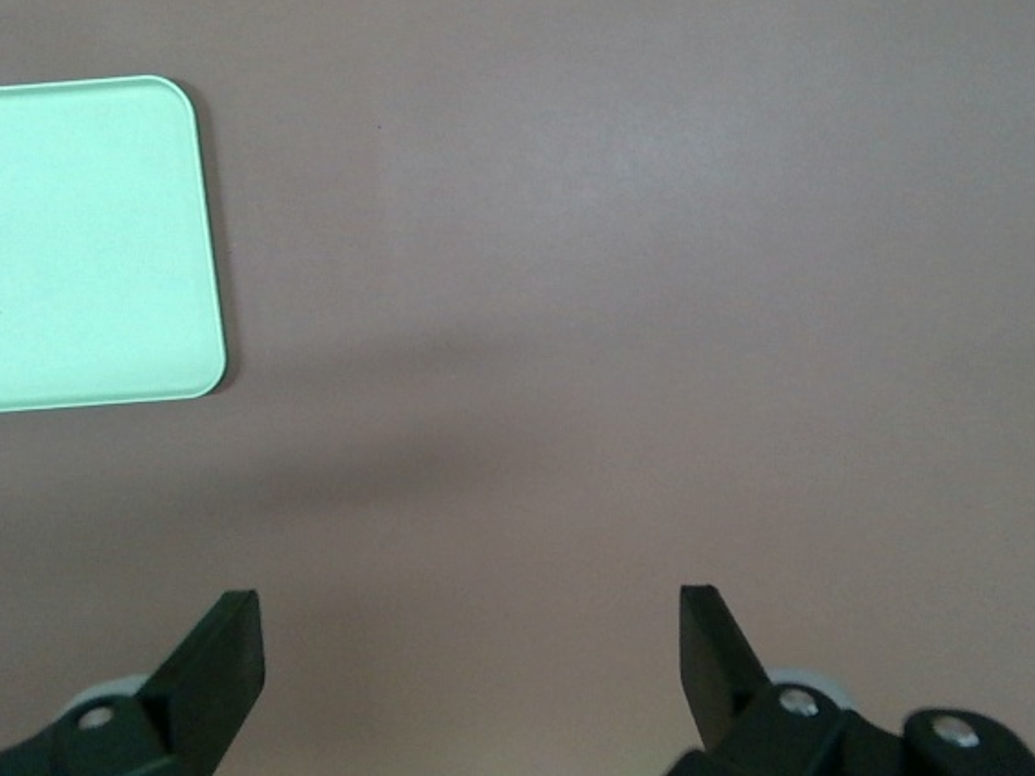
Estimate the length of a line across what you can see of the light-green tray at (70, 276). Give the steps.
True size ≈ 26.7 cm
Opposite edges: (54, 84), (77, 404)
Apparent size = √((77 - 54)² + (404 - 84)²) = 321 px
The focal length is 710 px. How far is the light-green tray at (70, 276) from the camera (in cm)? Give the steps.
Distance from the camera = focal length · true size / apparent size = 710 · 26.7 / 321 = 59.1 cm
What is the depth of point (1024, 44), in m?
0.56
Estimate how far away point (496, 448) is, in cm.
61.6
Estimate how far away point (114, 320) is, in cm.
59.9
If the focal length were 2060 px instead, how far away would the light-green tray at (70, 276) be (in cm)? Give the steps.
Distance from the camera = focal length · true size / apparent size = 2060 · 26.7 / 321 = 171.3 cm
